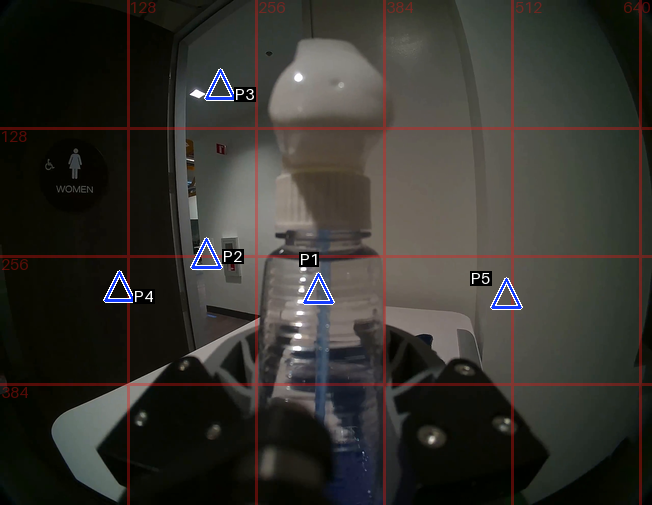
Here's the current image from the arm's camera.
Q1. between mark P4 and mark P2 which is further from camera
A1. mark P2

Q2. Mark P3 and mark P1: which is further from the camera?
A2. mark P3

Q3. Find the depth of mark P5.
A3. roughly 34.8 cm

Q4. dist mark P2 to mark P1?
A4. roughly 392.2 cm

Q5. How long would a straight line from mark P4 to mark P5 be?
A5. roughly 132.6 cm

